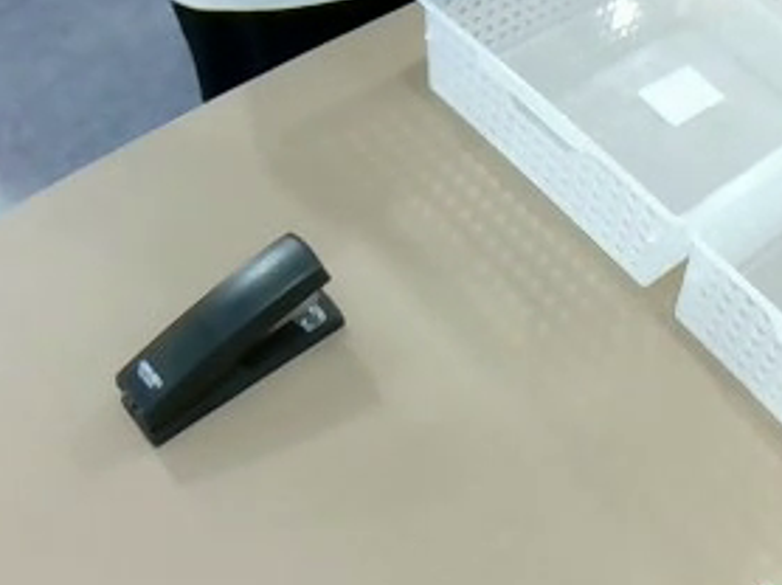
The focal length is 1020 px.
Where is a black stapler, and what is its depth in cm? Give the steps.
Location: (268, 310)
Endpoints: (125, 406), (324, 273)
Apparent span = √((324 - 125)² + (406 - 273)²) = 239 px
Actual span ≈ 11.4 cm
Depth = focal length · actual span / apparent span = 1020 · 11.4 / 239 = 48.7 cm
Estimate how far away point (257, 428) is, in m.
0.503
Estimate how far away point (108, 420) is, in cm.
50.0
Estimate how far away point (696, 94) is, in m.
0.639
